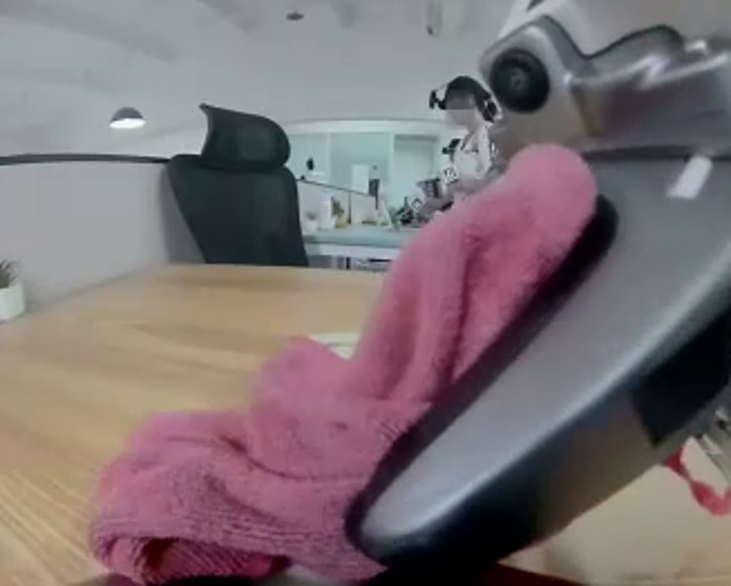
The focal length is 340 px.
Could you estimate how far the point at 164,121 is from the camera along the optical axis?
16.594 ft

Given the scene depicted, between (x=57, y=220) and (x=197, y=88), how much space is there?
5851mm

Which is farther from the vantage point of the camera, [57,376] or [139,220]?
[139,220]

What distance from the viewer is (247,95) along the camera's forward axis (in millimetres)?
5011

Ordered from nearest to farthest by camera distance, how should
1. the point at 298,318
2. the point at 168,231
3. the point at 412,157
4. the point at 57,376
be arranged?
1. the point at 57,376
2. the point at 298,318
3. the point at 168,231
4. the point at 412,157

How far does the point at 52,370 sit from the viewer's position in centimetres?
21.2

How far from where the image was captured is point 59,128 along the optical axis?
467.6 centimetres

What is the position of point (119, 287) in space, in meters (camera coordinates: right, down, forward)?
(-0.422, -0.031, 0.506)

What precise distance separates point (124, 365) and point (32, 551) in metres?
0.177

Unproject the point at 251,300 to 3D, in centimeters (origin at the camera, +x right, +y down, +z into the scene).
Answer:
(-14.5, 0.6, 42.1)

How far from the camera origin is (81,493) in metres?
0.103

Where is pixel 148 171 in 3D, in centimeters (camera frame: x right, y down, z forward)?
(-47.7, -30.6, 69.3)

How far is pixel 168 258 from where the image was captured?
768 mm

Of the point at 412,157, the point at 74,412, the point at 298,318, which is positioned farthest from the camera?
the point at 412,157

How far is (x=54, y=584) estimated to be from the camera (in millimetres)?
59

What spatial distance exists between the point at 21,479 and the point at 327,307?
338 mm

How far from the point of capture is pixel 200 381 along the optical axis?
0.214 meters

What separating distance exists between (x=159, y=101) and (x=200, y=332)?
648.3cm

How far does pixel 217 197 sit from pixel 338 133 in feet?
16.138

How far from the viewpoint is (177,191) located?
745mm

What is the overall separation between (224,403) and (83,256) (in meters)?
0.567

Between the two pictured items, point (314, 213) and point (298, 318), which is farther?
point (314, 213)

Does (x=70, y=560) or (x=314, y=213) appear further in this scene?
(x=314, y=213)
